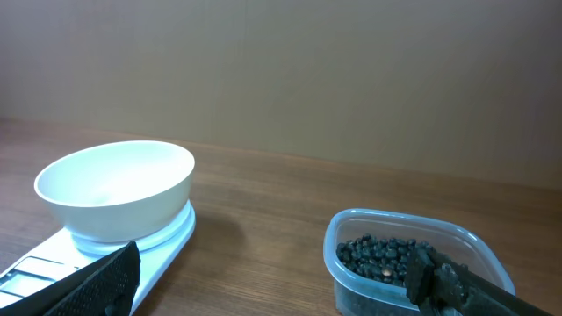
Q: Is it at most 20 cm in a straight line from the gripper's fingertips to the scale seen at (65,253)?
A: nope
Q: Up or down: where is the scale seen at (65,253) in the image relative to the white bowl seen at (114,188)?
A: down
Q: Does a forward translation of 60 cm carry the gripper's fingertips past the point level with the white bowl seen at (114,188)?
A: yep
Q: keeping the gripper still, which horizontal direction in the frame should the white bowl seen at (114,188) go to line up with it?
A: right
